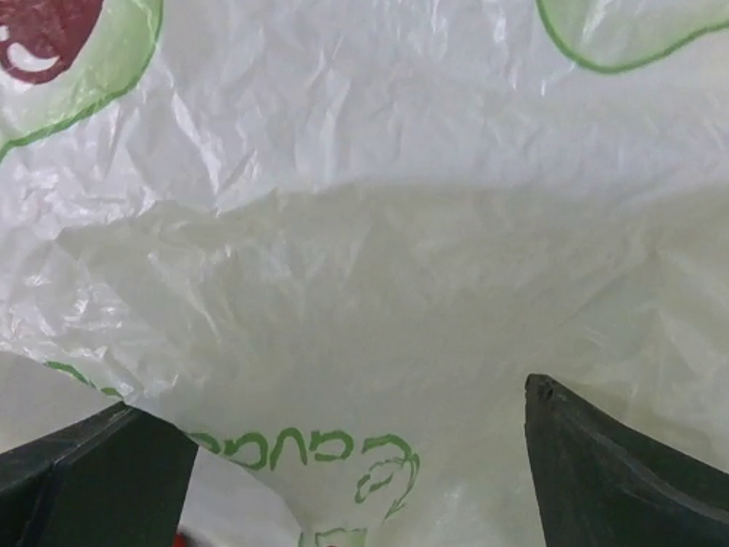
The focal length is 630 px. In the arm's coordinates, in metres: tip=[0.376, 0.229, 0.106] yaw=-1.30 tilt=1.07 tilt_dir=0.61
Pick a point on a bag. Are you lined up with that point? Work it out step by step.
Bag: at (311, 194)
Going straight down, the gripper lands at: (360, 387)
Gap right in the image: about 0.006 m, after correcting for the viewing angle (in raw pixels, the point is left of the landing spot)
Gap up in the image: about 0.039 m
Image right, in the arm's axes = (cos(yaw), sin(yaw)) = (cos(-1.30), sin(-1.30)) = (0.267, -0.964)
Image up, in the arm's axes = (-sin(yaw), cos(yaw)) = (0.964, 0.267)
Move = gap right * image right + gap up * image up = 0.006 * (0.267, -0.964) + 0.039 * (0.964, 0.267) = (0.039, 0.005) m
Goal = tip + move = (0.376, 0.229) + (0.039, 0.005) = (0.415, 0.234) m
Length of the move = sqrt(0.039^2 + 0.005^2) = 0.039 m
Lined up (within 0.02 m)? 0.039 >= 0.02, so no
